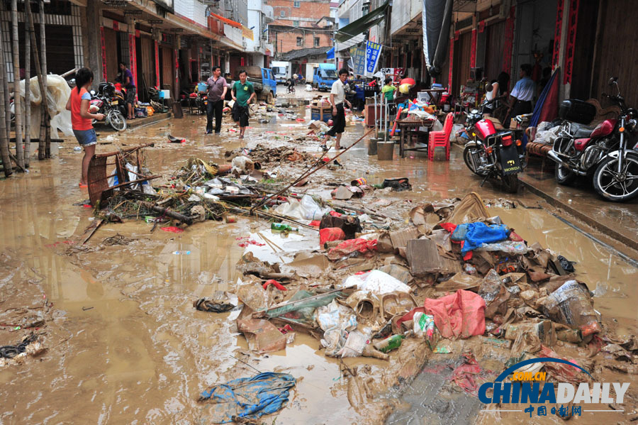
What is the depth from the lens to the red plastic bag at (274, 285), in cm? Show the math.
Edge pixels: (262, 287), (287, 289)
True span across the view ~ 20.4 cm
Span in pixels = sqrt((287 - 262)**2 + (289 - 287)**2) = 25 px
Focal length ~ 540 px
Distance from the camera = focal length * true span / span in pixels = 540 * 20.4 / 25 = 440.6 cm
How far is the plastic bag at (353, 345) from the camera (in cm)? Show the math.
Edge pixels: (358, 330), (343, 357)
True span across the view ~ 20.2 cm
Span in pixels = sqrt((358 - 343)**2 + (357 - 330)**2) = 31 px
Distance from the camera = focal length * true span / span in pixels = 540 * 20.2 / 31 = 351.9 cm
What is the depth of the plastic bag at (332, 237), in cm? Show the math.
Edge pixels: (319, 242), (345, 234)
True span across the view ~ 28.1 cm
Span in pixels = sqrt((345 - 319)**2 + (242 - 234)**2) = 27 px
Distance from the camera = focal length * true span / span in pixels = 540 * 28.1 / 27 = 562.0 cm
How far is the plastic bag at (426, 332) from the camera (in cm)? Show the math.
Edge pixels: (432, 315), (432, 350)
True span across the view ~ 23.2 cm
Span in pixels = 350 - 315 = 35 px
Distance from the camera = focal length * true span / span in pixels = 540 * 23.2 / 35 = 357.9 cm
